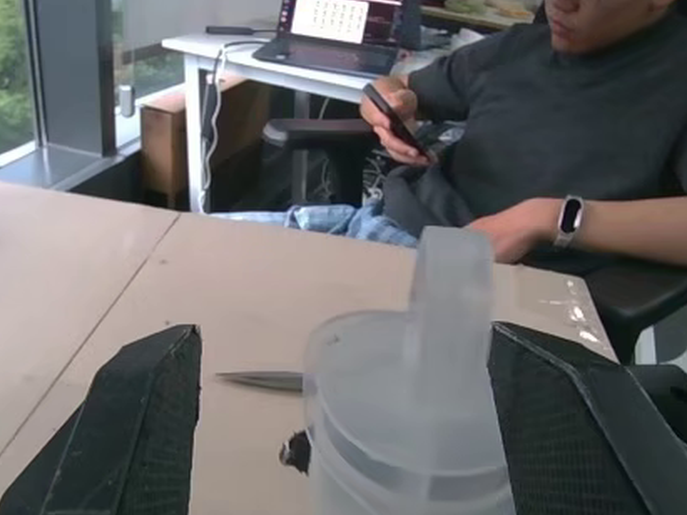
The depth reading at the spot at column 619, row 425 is 2.8 inches.
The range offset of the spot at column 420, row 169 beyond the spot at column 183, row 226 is 15.1 inches.
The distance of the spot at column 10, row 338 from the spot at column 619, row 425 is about 18.0 inches.
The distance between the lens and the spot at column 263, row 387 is 17.2 inches.
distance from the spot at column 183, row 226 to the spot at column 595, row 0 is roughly 25.4 inches
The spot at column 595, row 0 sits 36.6 inches from the camera.
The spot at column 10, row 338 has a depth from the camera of 17.5 inches.
